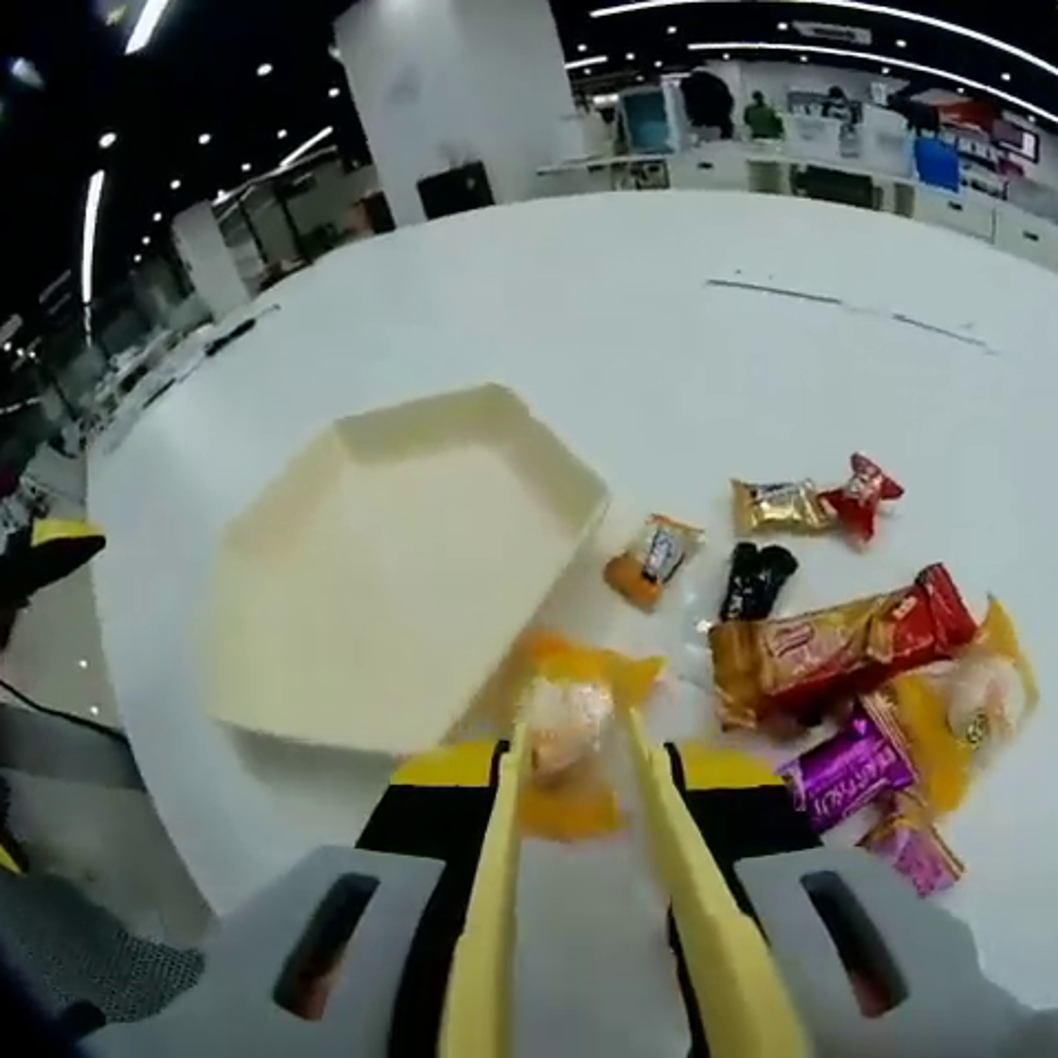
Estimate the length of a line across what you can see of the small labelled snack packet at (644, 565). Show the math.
Physical span ~ 3.9 cm
Edges: (623, 594), (677, 521)
Span in pixels = sqrt((677 - 623)**2 + (594 - 521)**2) = 91 px
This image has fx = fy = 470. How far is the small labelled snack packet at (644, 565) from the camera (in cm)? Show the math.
Depth = focal length * physical span / span in pixels = 470 * 3.9 / 91 = 20.1 cm
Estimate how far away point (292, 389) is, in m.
0.415
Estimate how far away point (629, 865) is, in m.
0.120
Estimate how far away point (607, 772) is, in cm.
14.0
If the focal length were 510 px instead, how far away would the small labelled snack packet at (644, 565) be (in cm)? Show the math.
Depth = focal length * physical span / span in pixels = 510 * 3.9 / 91 = 21.9 cm
